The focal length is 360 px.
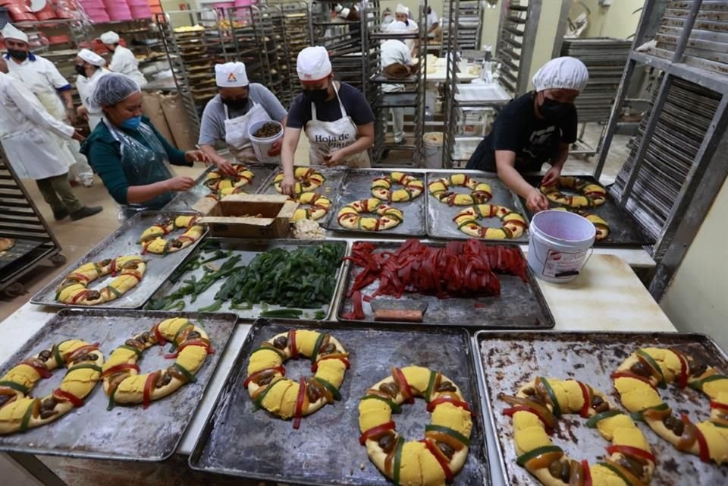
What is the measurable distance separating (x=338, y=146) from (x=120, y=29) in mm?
7686

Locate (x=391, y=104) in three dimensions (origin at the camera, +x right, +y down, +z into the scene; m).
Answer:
(0.42, -2.11, 5.56)

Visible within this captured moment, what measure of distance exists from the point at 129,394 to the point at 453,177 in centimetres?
239

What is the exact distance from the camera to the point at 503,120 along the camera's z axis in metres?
2.52

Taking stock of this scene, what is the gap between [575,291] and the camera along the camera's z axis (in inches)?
72.7

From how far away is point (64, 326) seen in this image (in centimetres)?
180

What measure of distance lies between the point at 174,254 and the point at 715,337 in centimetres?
288

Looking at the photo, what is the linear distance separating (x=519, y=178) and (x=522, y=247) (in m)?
0.55

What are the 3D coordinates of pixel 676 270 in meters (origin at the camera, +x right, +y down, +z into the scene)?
(1.66, 0.15, 1.94)

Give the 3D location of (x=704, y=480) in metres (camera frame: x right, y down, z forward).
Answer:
(1.08, 0.75, 1.15)

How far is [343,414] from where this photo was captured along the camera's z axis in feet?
4.57

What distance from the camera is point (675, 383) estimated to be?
1.42 m

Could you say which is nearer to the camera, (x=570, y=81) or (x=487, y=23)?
(x=570, y=81)

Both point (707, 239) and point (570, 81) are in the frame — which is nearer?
point (707, 239)

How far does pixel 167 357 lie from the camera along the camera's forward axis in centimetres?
163

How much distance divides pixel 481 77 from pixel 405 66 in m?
1.40

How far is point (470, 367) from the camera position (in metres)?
1.49

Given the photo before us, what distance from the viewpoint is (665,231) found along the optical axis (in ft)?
6.52

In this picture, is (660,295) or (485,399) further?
(660,295)

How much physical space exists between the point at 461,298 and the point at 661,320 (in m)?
0.90

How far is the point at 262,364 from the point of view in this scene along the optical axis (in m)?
1.50

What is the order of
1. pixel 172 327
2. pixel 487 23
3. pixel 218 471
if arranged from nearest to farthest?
pixel 218 471 → pixel 172 327 → pixel 487 23

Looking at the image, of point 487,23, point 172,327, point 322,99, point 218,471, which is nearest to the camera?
point 218,471
